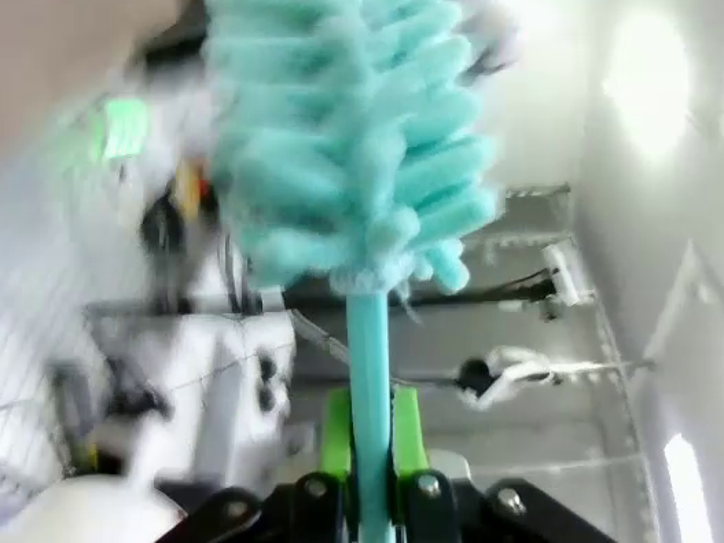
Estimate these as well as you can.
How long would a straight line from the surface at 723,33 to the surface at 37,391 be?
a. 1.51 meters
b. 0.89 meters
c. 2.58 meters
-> c
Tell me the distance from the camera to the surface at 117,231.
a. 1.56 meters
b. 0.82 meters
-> b
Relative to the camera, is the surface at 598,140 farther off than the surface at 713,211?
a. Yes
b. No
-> a
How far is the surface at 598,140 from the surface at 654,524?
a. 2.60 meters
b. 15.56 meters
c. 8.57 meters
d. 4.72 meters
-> a
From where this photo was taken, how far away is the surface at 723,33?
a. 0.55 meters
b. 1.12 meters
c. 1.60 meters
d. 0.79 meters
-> c
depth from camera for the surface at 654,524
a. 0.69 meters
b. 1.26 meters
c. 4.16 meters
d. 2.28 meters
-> d
